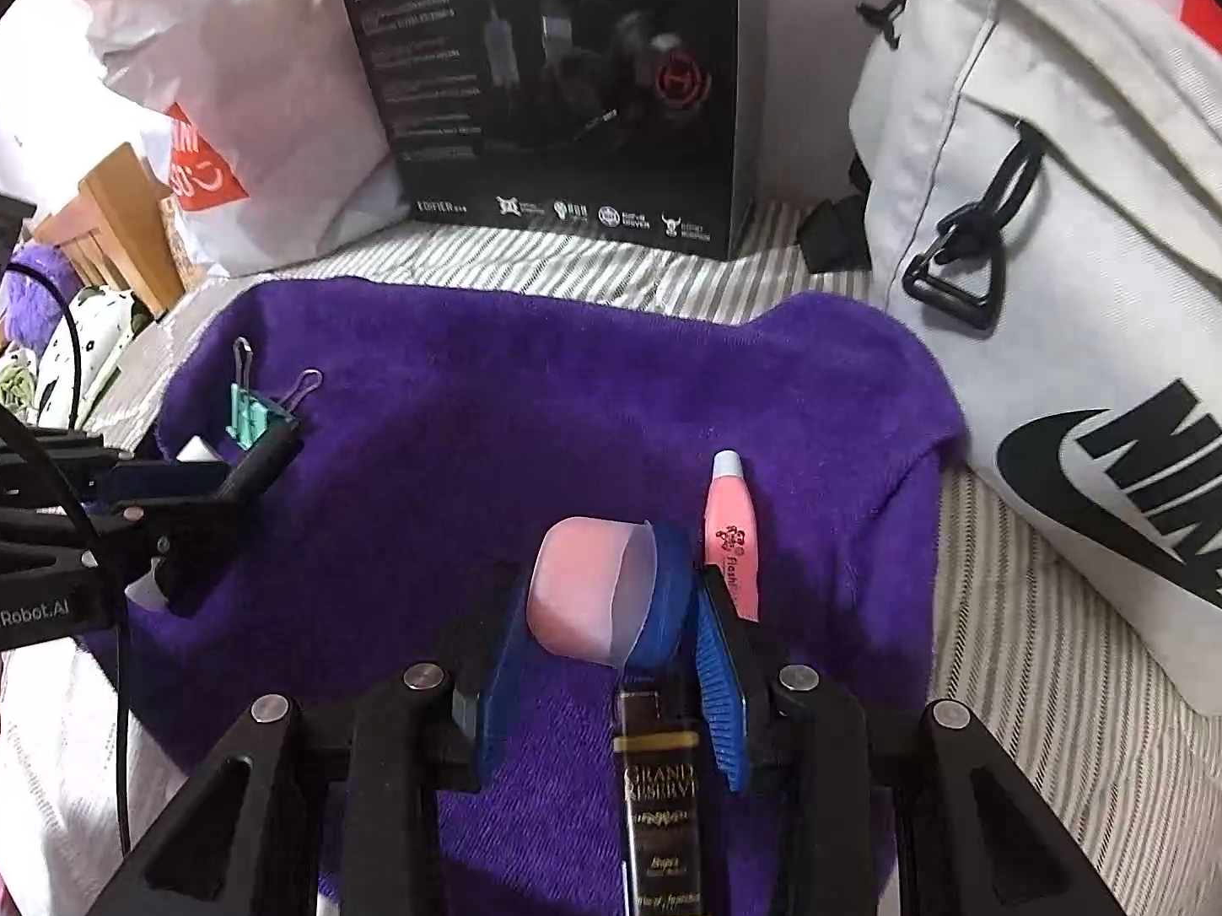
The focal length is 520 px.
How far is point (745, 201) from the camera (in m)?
0.26
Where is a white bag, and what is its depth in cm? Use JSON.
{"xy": [271, 88], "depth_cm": 18.7}
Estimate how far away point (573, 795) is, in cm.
12.2
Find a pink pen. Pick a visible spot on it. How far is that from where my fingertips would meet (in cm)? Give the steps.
Where the fingertips would meet: pixel (616, 588), depth ≈ 12.9 cm
Pink pen: pixel (729, 518), depth ≈ 15.5 cm
Ahead = object depth − fingertip depth = 15.5 − 12.9 = 2.6 cm
Right of the fingertips ≈ 3.5 cm
Down from the fingertips ≈ -1.4 cm
Straight-line distance = √(ahead² + right² + down²) = √(2.6² + 3.5² + (-1.4)²) = 4.6 cm
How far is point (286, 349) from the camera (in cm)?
23.1
